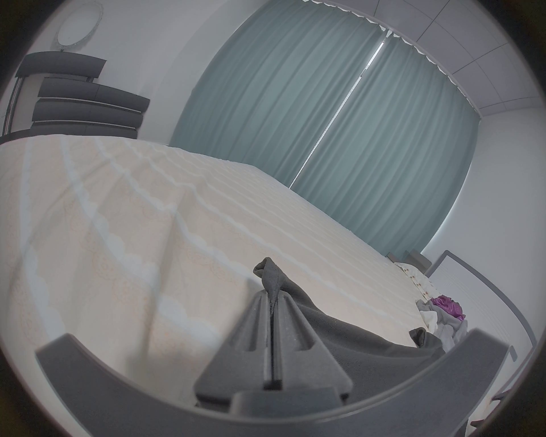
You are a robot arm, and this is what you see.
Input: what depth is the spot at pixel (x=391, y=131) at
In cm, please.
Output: 101.1 centimeters
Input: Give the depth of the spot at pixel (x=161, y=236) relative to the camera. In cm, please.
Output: 12.0 centimeters
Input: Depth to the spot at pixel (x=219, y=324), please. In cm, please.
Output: 8.8 centimeters
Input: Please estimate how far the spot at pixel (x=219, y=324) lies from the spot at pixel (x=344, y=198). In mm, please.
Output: 1401 millimeters
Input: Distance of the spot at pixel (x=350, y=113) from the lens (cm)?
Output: 106.5 centimeters
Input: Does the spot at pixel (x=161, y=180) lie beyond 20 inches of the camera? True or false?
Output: false
